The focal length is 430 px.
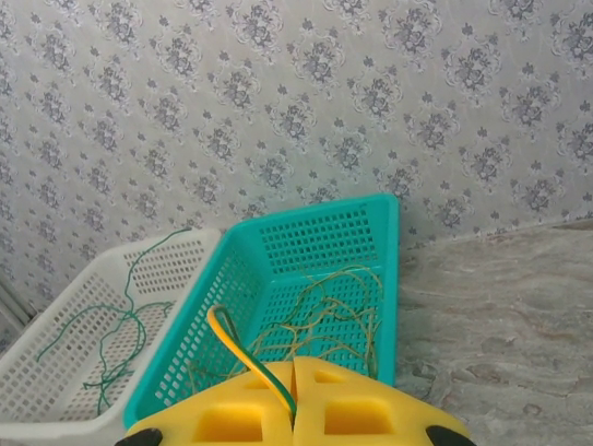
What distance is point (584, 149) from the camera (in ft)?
1.769

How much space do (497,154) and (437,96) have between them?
0.114 m

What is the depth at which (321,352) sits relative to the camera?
0.522m

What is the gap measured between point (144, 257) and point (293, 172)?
0.310 m

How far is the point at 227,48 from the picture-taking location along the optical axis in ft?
1.778

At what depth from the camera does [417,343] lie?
490mm

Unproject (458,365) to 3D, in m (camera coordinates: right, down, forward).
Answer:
(0.169, 0.149, 0.449)

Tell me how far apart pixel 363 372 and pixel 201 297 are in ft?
0.713

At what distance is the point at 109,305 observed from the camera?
724 millimetres

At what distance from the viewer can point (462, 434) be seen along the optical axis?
0.206ft

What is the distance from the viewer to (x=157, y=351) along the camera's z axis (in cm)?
47.0

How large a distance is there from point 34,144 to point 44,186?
78 millimetres

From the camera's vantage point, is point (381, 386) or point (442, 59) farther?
point (442, 59)

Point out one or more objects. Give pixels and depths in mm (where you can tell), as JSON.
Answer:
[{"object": "yellow strand", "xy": [248, 355]}, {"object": "teal basket", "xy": [308, 253], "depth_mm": 645}]

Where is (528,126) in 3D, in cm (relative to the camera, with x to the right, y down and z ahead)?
(29.0, -12.1, 53.5)

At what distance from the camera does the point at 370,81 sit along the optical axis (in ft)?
1.760

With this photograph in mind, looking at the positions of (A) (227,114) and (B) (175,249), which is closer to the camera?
(A) (227,114)
